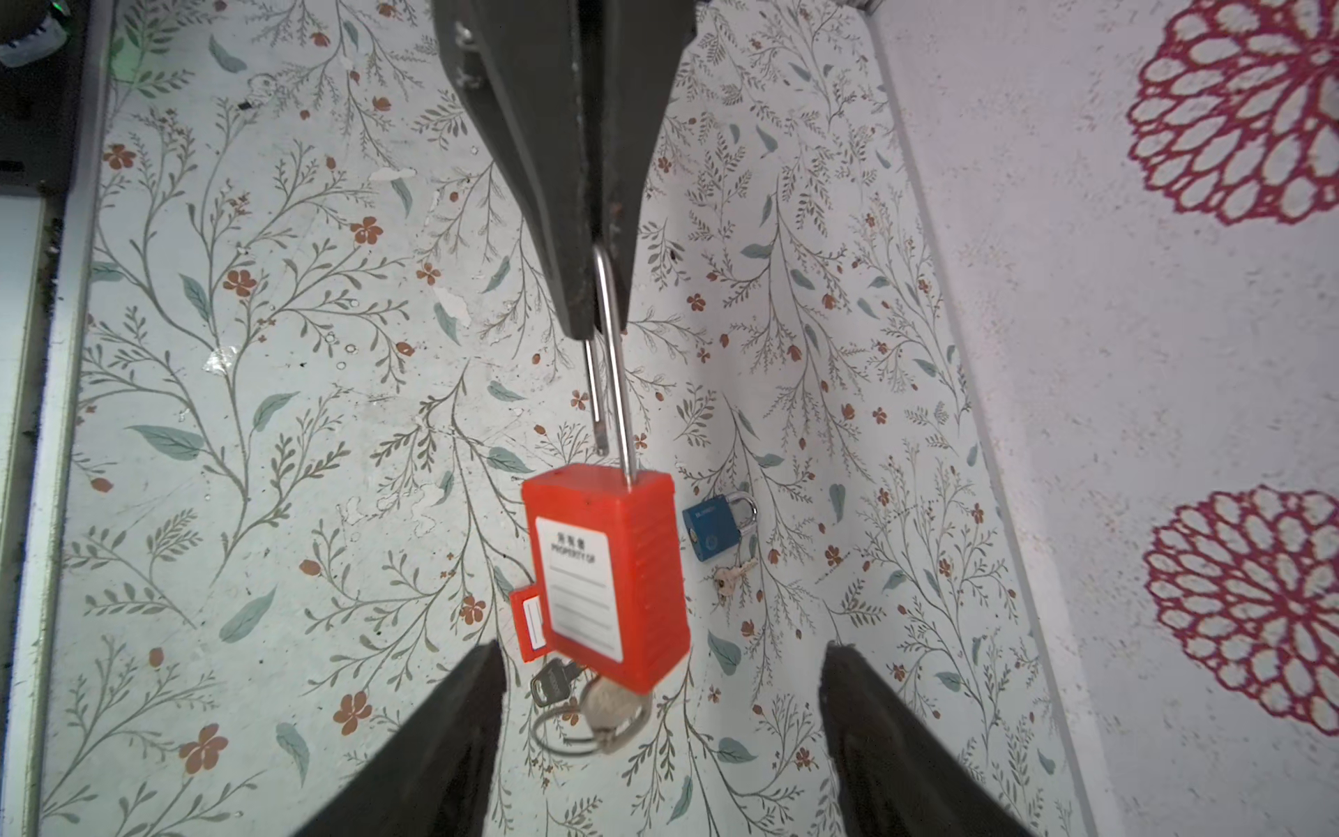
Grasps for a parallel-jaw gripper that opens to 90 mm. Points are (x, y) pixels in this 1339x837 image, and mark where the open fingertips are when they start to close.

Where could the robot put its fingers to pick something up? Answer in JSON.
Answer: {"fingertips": [[514, 422], [701, 682]]}

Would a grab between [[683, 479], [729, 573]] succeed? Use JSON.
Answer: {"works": true}

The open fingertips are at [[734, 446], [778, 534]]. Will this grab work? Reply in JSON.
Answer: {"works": false, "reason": "misses"}

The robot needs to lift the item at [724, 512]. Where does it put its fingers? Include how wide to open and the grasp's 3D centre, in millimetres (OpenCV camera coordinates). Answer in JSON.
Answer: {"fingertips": [[706, 481], [735, 558]], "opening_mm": 59, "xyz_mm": [44, 85, 368]}

